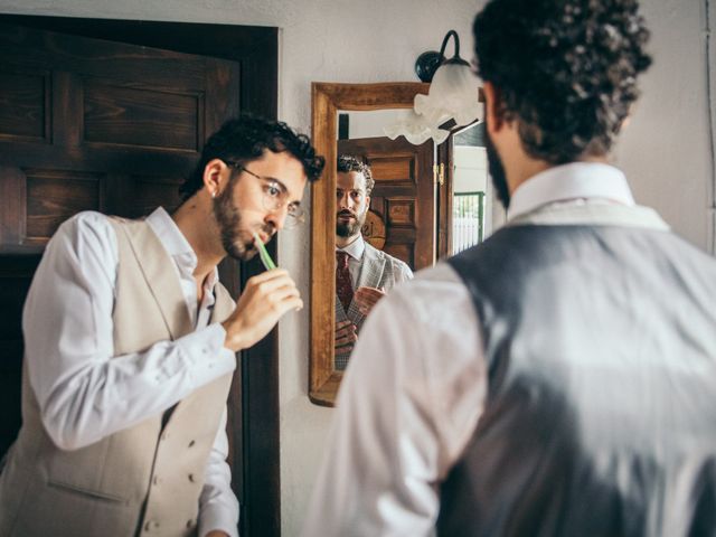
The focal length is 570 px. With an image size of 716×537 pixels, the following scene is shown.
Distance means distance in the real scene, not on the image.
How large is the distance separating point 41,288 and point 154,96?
0.69 metres

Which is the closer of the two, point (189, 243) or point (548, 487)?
point (548, 487)

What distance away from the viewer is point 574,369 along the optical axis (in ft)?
1.92

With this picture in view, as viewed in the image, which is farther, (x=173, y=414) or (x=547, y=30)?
(x=173, y=414)

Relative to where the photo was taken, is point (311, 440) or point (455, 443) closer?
point (455, 443)

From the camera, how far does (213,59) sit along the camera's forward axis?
64.9 inches

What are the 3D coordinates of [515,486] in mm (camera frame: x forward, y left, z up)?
(597, -165, -228)

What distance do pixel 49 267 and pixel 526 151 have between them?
3.06 feet

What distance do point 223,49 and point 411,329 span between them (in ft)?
4.38

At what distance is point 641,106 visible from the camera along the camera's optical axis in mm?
1622

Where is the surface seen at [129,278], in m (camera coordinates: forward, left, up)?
(1.17, 0.47, -0.02)

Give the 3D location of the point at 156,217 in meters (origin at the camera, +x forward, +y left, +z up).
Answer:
(1.31, 0.47, 0.12)

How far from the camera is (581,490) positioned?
1.92 feet

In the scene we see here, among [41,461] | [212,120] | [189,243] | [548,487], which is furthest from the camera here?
[212,120]

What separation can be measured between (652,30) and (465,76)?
550mm

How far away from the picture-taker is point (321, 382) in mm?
1684

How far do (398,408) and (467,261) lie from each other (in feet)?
0.59

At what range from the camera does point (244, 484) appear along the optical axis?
5.67 ft

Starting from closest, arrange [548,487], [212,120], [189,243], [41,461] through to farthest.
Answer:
[548,487]
[41,461]
[189,243]
[212,120]

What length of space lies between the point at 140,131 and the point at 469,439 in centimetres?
131

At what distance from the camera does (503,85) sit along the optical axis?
703mm

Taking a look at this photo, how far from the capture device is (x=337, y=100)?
1651mm

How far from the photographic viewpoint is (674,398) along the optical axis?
60 centimetres
